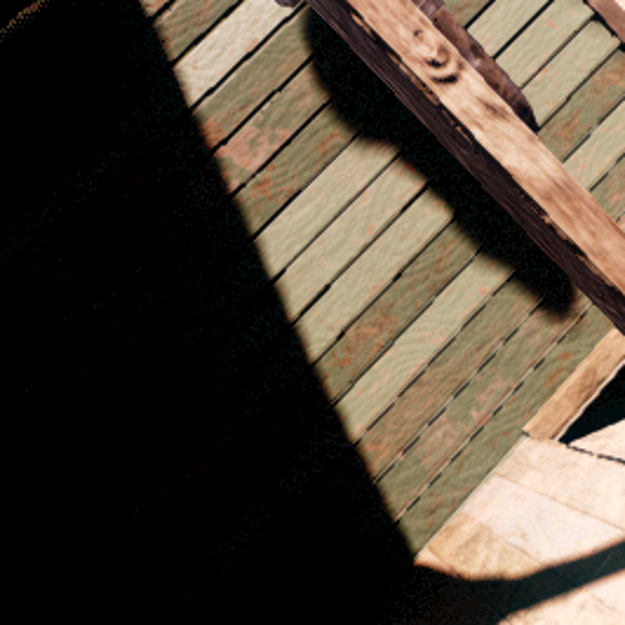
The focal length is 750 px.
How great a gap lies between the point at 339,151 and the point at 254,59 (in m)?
0.61

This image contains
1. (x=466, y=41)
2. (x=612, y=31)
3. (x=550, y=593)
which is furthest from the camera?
(x=612, y=31)

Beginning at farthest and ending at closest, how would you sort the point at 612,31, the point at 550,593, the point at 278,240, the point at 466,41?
the point at 612,31
the point at 278,240
the point at 466,41
the point at 550,593

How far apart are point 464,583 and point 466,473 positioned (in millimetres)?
740

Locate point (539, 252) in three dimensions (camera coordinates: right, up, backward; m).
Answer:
(1.21, 0.31, -3.91)

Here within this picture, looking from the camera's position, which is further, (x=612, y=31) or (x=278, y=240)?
(x=612, y=31)

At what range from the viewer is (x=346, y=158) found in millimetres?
3804

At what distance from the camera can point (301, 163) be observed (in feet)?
12.4

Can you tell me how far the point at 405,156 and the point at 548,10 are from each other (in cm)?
114

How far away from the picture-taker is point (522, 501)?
3324 millimetres

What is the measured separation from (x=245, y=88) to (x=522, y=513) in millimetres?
2401

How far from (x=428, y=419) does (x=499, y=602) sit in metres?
1.12

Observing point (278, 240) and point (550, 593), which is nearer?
point (550, 593)

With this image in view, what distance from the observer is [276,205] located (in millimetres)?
3730

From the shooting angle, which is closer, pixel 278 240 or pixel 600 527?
pixel 600 527

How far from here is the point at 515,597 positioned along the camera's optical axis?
2.76m

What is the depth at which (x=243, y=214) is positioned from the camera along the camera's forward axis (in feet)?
12.2

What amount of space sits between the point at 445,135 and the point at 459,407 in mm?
2068

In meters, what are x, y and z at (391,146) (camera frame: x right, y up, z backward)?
(0.41, 0.84, -3.82)

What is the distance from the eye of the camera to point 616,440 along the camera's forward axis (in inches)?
125

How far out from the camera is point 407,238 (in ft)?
12.5

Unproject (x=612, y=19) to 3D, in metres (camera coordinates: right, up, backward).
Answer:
(1.62, 1.57, -4.00)

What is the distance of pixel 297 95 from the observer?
12.4 feet
